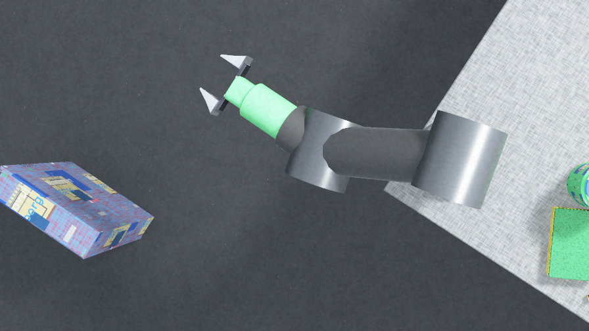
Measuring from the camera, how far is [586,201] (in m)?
1.39

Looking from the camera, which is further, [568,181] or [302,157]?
[568,181]

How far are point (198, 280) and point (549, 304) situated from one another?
92.8 cm

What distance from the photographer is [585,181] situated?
1384 millimetres

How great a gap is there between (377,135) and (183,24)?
1284 mm

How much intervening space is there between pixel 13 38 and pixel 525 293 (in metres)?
1.54

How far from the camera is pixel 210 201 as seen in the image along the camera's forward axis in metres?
2.47

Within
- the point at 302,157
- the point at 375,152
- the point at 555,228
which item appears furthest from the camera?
the point at 555,228

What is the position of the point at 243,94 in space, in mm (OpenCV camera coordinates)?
(-80, -112, 1436)

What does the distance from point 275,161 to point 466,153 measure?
129.4cm

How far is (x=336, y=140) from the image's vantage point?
53.21 inches

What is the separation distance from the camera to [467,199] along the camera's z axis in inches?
46.84

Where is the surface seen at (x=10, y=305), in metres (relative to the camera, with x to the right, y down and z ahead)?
(-0.791, 0.391, 2.553)

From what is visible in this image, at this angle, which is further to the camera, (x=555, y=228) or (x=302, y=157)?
(x=555, y=228)

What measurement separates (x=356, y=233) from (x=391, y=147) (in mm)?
1172

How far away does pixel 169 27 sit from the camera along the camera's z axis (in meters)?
2.47

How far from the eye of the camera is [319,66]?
2.42m

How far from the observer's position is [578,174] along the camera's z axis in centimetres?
144.2

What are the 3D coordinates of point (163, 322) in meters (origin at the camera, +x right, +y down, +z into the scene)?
(-0.358, 0.428, 2.498)

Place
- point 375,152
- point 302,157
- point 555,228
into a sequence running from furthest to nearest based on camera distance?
point 555,228, point 302,157, point 375,152

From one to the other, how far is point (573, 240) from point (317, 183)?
450 mm

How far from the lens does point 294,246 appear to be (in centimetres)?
244.7
